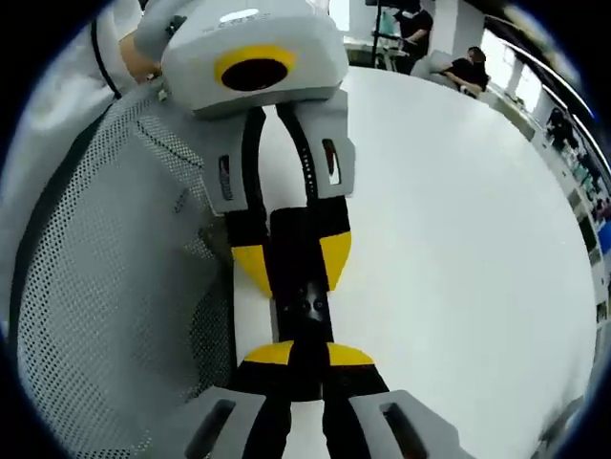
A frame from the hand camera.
<question>Given the spot at pixel (238,295) and the spot at pixel (292,102), return the one closer to the camera.</question>
<answer>the spot at pixel (292,102)</answer>
<question>Check if the spot at pixel (231,211) is closer to camera than the spot at pixel (426,156).</question>
<answer>yes</answer>
<question>What's the depth to the spot at pixel (463,292) in metres?</question>
<answer>about 0.148 m</answer>
<question>I'm trying to figure out if the spot at pixel (298,98) or the spot at pixel (407,273) is closer to the camera. Which?</question>
<answer>the spot at pixel (298,98)</answer>
<question>From the spot at pixel (426,156), how far is the spot at pixel (463,292) in metres?</question>
<answer>about 0.193 m</answer>
<question>How far from the spot at pixel (292,102) is the spot at pixel (298,98) in metres?</question>
<answer>about 0.007 m</answer>
